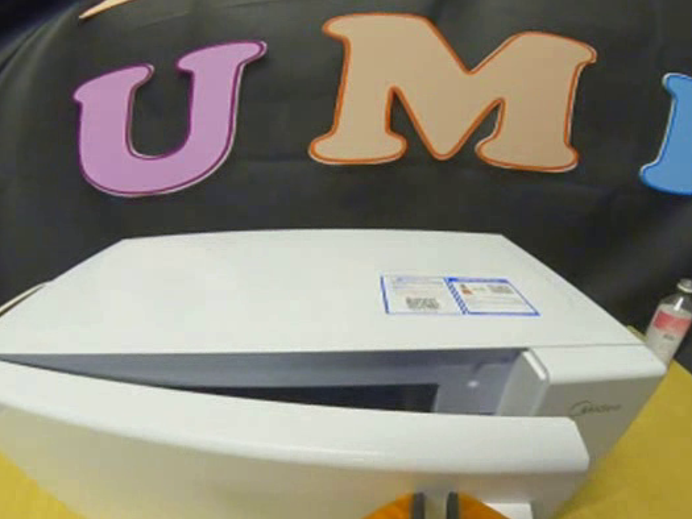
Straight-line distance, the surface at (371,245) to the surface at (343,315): 0.13 metres.
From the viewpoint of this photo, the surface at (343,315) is 0.21 metres away.
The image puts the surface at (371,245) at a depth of 0.34 metres.
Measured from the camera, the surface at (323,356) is 0.18 metres away.
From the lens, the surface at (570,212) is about 0.55 metres away.
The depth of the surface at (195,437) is 0.13 metres.
